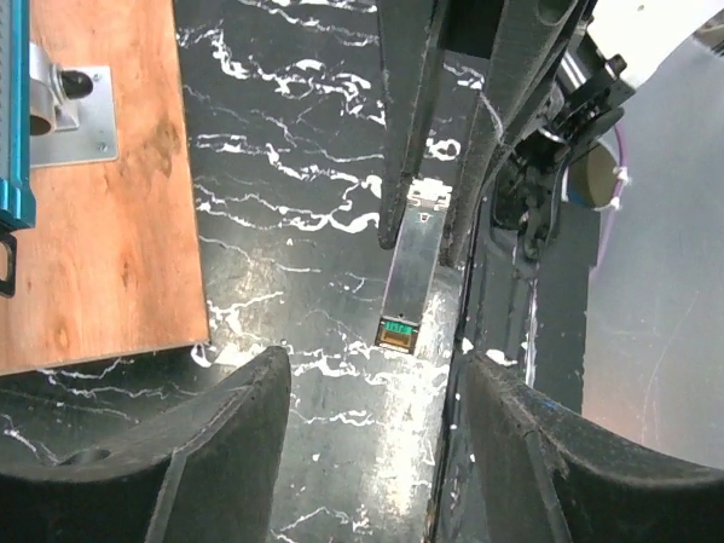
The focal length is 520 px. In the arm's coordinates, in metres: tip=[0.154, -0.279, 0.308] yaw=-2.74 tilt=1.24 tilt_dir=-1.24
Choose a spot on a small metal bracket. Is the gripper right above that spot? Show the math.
Small metal bracket: at (62, 115)
Spot straight below the gripper: (304, 442)
Gap right in the image ≈ -0.218 m
Gap up in the image ≈ 0.254 m
Image right, in the arm's axes = (cos(yaw), sin(yaw)) = (cos(-2.74), sin(-2.74)) = (-0.920, -0.391)
Image up, in the arm's axes = (-sin(yaw), cos(yaw)) = (0.391, -0.920)
Move = gap right * image right + gap up * image up = -0.218 * (-0.920, -0.391) + 0.254 * (0.391, -0.920) = (0.300, -0.148) m
New position = tip + move = (0.154, -0.279) + (0.300, -0.148) = (0.454, -0.427) m
Distance to move = sqrt(0.300^2 + (-0.148)^2) = 0.335 m
Lined up (within 0.02 m)? 0.335 >= 0.02, so no
